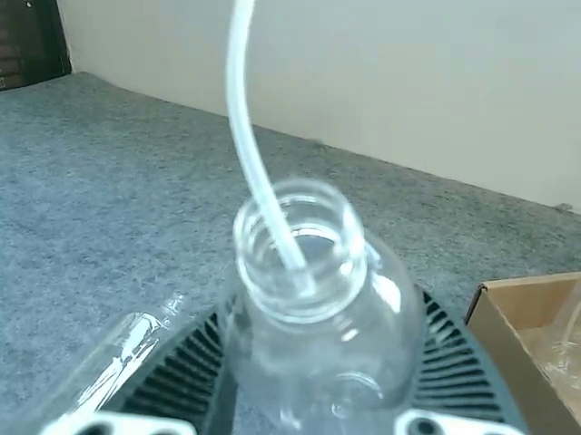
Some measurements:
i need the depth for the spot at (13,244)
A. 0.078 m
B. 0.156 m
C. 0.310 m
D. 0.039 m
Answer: C.
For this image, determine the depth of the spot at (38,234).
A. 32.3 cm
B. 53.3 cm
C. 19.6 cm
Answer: A.
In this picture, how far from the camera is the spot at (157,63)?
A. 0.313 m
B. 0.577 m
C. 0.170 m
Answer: B.
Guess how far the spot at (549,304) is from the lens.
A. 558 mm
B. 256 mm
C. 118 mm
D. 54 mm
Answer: B.
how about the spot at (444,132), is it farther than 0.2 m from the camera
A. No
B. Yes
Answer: B.
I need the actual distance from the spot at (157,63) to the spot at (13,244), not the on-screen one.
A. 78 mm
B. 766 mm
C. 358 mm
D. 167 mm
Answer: C.
